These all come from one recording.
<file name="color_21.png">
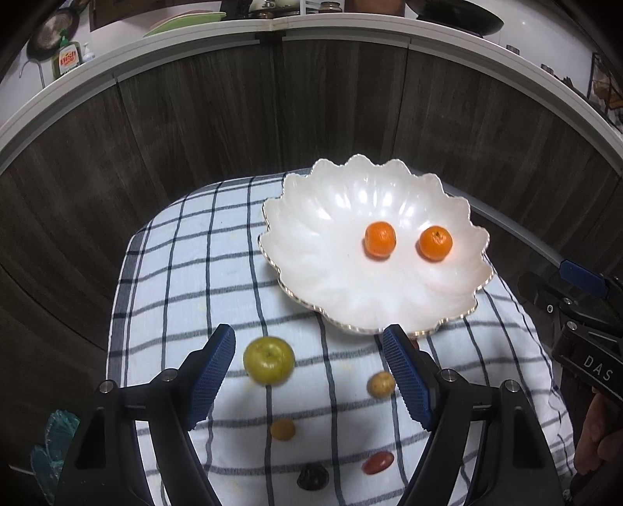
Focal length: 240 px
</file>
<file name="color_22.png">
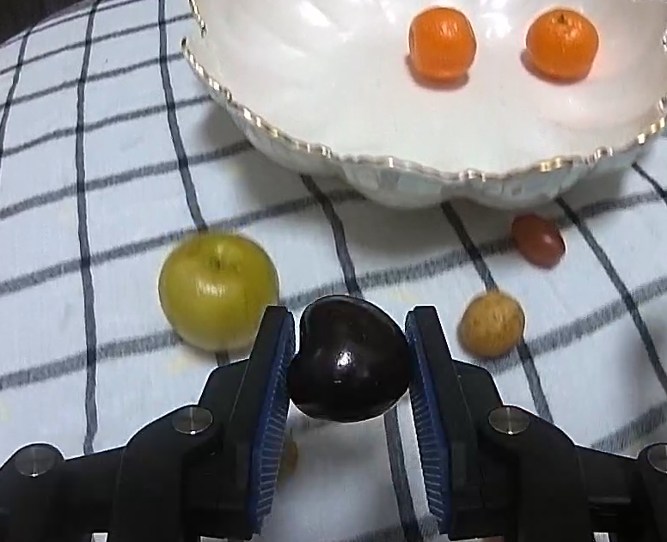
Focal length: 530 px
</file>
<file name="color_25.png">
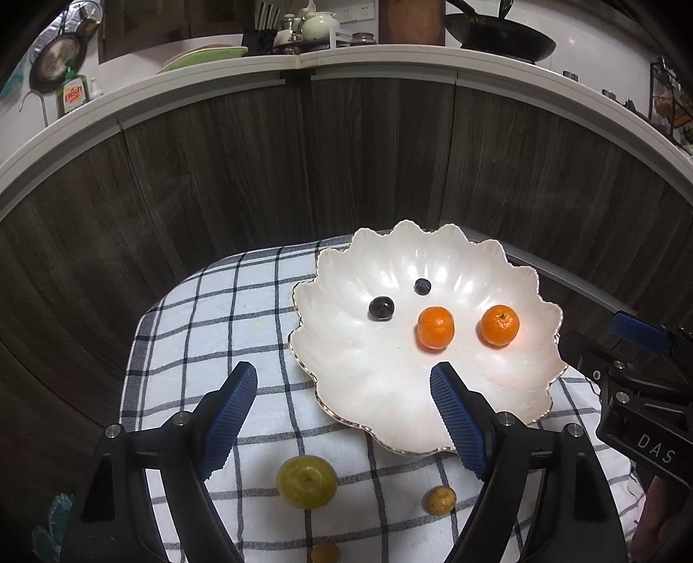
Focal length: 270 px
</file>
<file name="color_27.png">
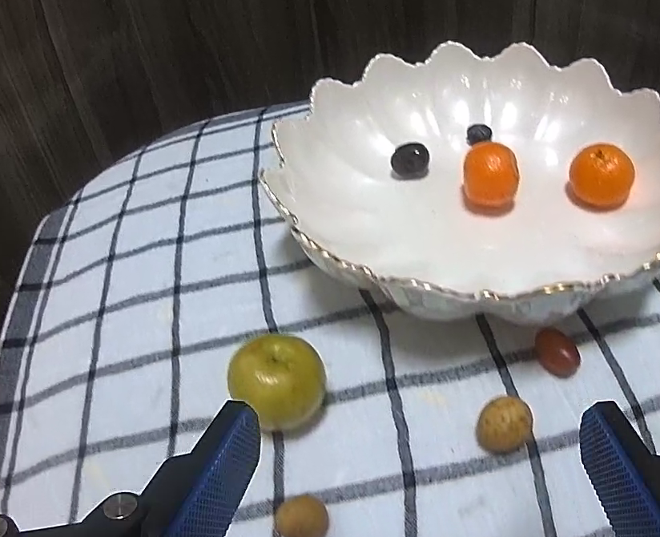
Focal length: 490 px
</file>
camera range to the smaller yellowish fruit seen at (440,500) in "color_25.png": 15.3 cm
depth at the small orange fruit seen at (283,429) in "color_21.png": 17.3 cm
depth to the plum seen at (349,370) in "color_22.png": 10.8 cm
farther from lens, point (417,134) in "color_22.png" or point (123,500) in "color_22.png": point (417,134) in "color_22.png"
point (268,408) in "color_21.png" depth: 20.0 cm
